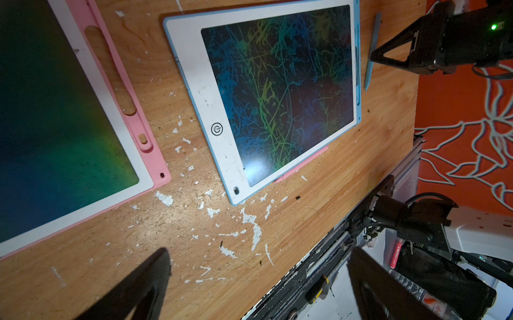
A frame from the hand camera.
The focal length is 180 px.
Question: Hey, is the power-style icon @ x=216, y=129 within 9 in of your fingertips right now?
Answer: yes

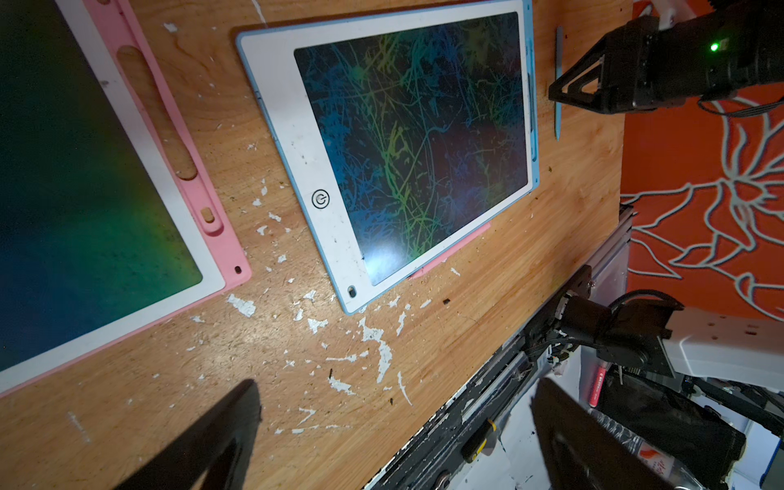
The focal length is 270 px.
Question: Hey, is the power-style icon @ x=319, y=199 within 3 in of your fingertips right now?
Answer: no

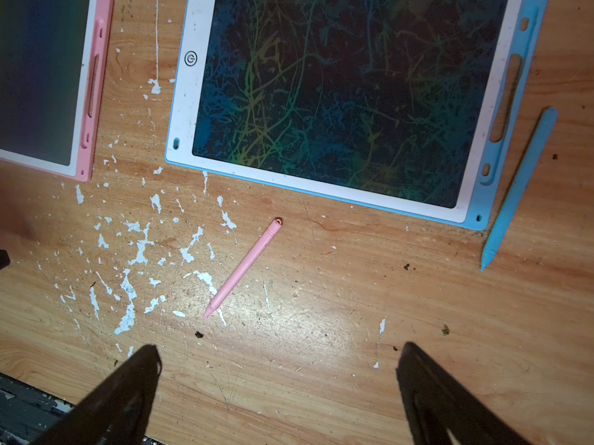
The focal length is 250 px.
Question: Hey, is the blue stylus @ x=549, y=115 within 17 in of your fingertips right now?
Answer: yes

